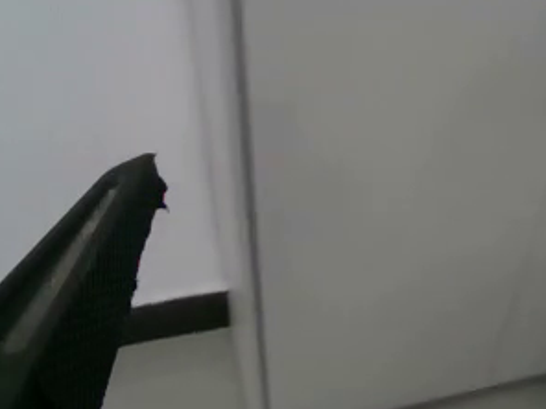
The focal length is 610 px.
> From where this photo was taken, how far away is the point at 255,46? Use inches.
approx. 12.7 inches
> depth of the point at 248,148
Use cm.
approx. 36.2 centimeters
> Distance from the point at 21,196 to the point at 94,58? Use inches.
approx. 6.8 inches
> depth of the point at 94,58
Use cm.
approx. 58.7 centimeters
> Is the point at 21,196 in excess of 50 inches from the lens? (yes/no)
no
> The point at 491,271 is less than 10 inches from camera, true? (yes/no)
no
